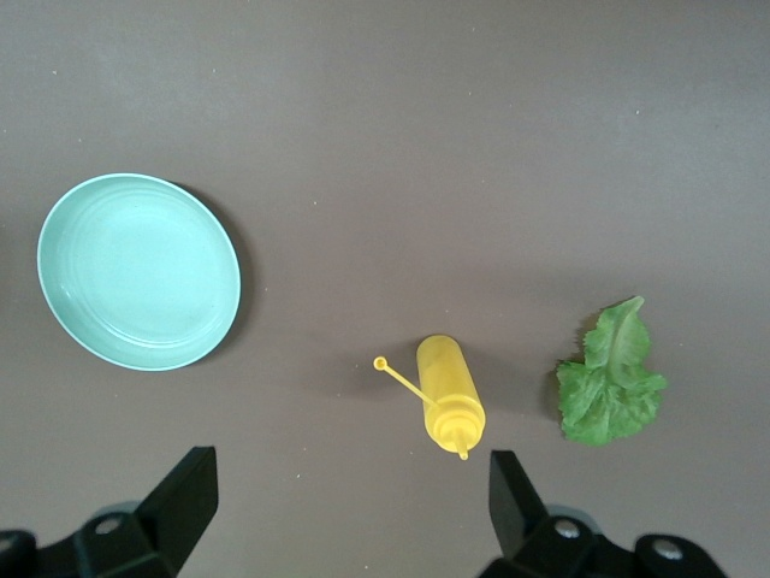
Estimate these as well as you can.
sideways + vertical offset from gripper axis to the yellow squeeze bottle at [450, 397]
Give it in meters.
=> 0.061 meters right, 0.046 meters down
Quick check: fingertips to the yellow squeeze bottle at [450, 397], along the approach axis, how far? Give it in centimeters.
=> 19.4 centimeters
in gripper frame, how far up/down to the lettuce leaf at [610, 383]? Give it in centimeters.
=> 7.7 centimeters down
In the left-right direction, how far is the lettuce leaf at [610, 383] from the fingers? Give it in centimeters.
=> 25.2 centimeters right
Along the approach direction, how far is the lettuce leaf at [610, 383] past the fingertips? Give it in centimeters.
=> 32.2 centimeters
